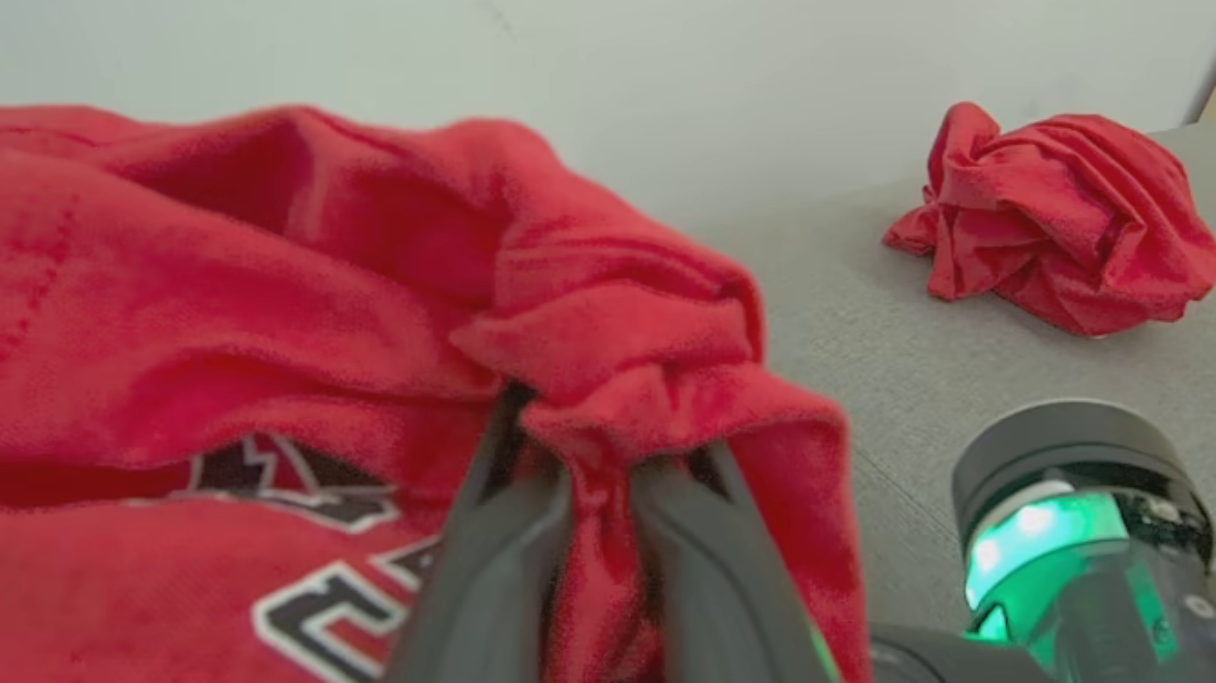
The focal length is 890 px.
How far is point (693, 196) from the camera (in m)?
0.985
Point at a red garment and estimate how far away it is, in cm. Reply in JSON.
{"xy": [1057, 225], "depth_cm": 52.3}
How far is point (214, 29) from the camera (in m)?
0.634
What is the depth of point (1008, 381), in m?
0.525
